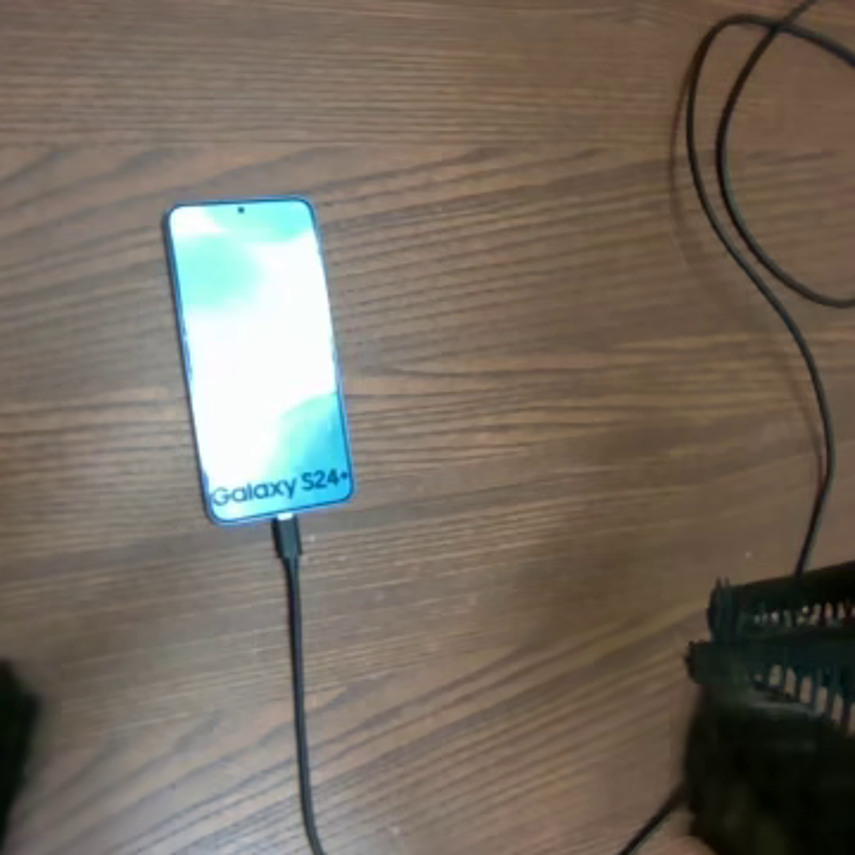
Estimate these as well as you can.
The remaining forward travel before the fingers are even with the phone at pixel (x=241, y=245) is 31.3 centimeters.
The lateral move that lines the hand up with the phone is 6.3 centimeters to the left.
